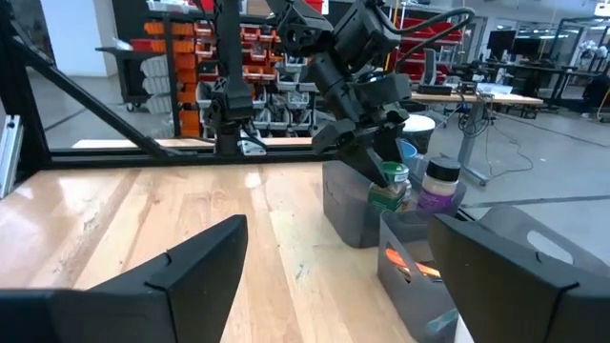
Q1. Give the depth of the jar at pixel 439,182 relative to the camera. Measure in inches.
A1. 17.3 inches.

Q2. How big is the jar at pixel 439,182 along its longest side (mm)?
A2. 75 millimetres.

